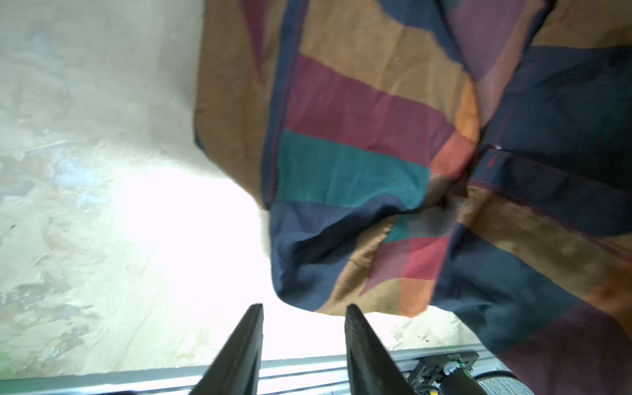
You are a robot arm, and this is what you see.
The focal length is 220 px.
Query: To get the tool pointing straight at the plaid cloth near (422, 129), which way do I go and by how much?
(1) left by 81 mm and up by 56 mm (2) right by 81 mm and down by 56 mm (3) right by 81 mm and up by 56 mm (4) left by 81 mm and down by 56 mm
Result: 3
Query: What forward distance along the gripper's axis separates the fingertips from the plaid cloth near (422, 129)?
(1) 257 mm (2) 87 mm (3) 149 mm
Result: 2
